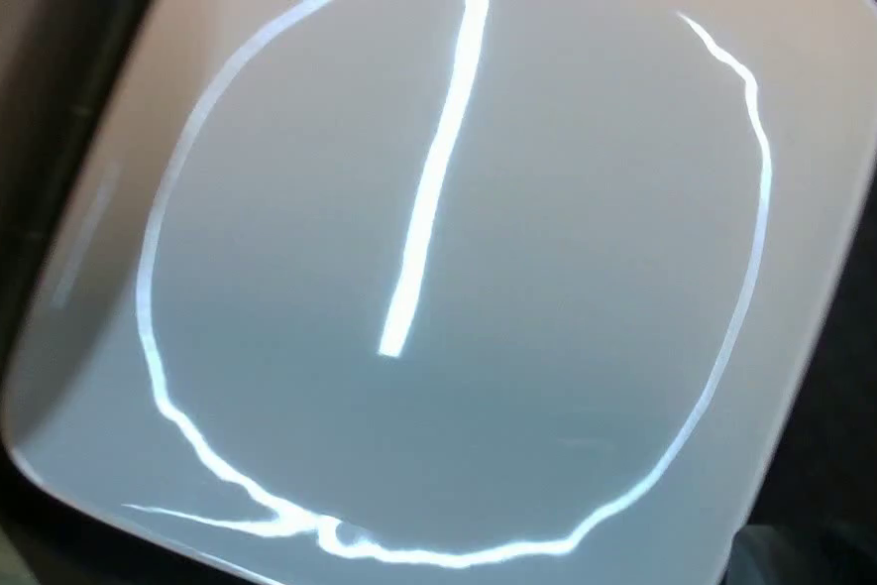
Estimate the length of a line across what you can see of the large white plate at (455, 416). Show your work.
Actual size ≈ 24.5 cm
Edges: (101, 129), (801, 374)
Size in pixels = √((801 - 101)² + (374 - 129)²) = 742 px
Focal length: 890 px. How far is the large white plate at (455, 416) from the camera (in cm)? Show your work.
Distance = focal length × actual size / size in pixels = 890 × 24.5 / 742 = 29.4 cm
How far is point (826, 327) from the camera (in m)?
0.289
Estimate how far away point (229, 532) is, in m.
0.289
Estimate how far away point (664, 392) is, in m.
0.287
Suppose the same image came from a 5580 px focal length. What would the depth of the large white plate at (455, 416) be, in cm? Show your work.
Distance = focal length × actual size / size in pixels = 5580 × 24.5 / 742 = 184.2 cm
